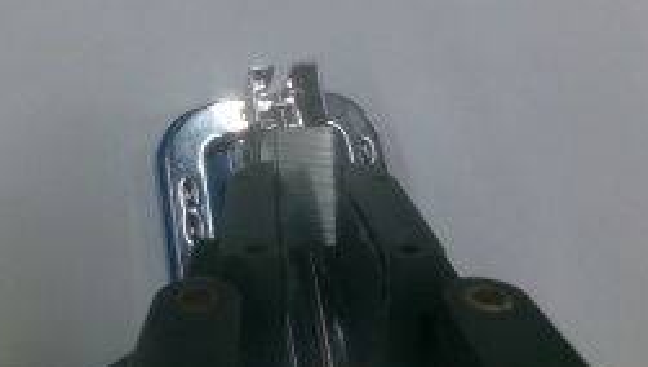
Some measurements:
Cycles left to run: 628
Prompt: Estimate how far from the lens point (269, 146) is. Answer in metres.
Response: Roughly 0.099 m

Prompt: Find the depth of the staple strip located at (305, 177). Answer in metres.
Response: Roughly 0.095 m

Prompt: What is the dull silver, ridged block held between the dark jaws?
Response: It is a strip of staples.

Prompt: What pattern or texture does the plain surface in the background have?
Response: Plain and smooth, no pattern

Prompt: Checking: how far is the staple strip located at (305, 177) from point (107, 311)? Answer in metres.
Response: Roughly 0.070 m

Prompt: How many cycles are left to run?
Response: There are 628 cycles left to run.

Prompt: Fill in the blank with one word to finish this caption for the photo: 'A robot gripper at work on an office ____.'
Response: Stapler

